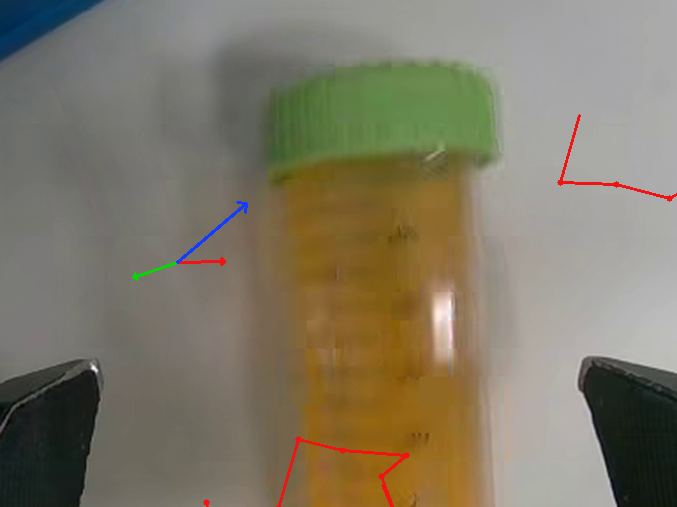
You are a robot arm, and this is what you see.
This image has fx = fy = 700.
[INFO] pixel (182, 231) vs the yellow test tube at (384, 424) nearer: yellow test tube at (384, 424)
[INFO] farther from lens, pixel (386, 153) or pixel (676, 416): pixel (386, 153)
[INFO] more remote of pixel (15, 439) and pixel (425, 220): pixel (425, 220)
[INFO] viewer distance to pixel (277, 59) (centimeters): 12.6
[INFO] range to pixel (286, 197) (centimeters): 11.1
